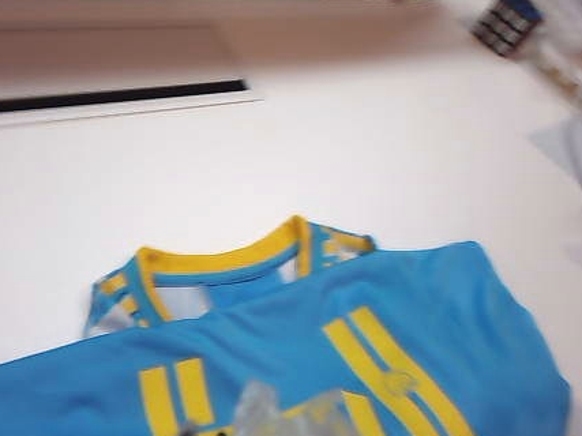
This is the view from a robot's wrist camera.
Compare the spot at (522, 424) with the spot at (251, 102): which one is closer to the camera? The spot at (522, 424)
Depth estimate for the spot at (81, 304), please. 406 mm
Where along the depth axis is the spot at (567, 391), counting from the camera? 472 mm
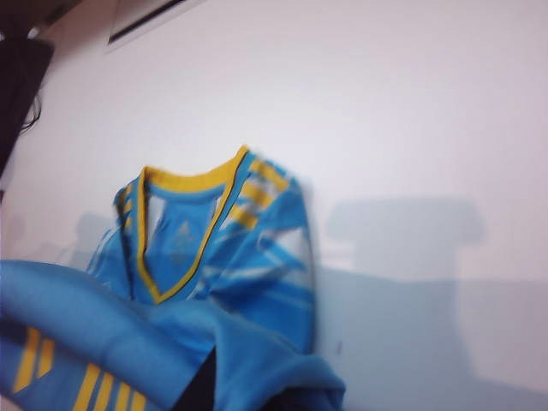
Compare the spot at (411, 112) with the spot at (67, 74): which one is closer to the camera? The spot at (411, 112)
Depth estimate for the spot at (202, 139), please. 384 mm
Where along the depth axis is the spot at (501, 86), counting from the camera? 223 mm
